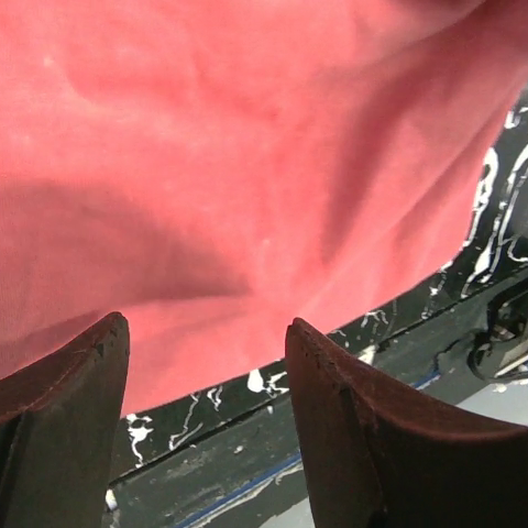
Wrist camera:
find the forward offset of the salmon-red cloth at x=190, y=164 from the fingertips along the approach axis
3.4 centimetres

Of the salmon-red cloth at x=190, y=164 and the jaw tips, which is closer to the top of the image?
the salmon-red cloth at x=190, y=164

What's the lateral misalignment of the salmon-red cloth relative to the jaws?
0.4 centimetres to the left

